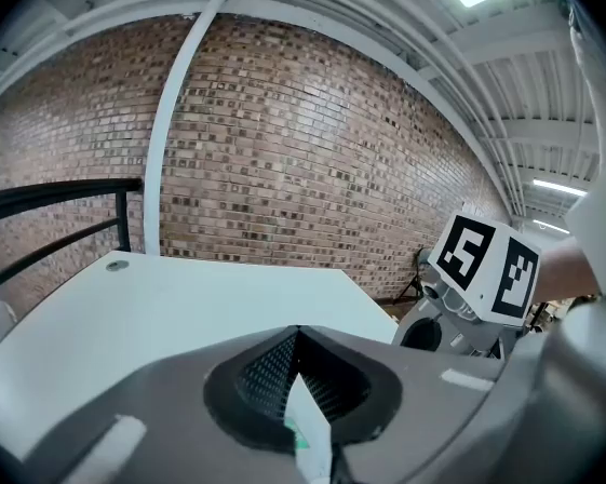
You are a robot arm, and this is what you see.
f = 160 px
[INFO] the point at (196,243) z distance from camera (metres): 1.012
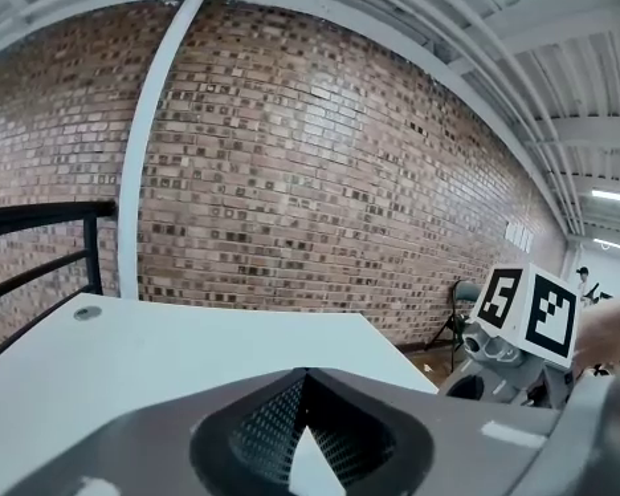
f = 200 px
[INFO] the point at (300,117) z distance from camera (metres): 1.046
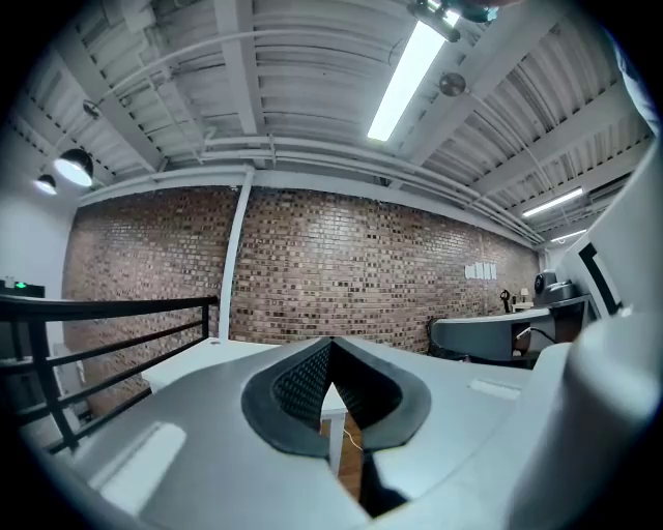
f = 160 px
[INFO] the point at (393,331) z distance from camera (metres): 1.771
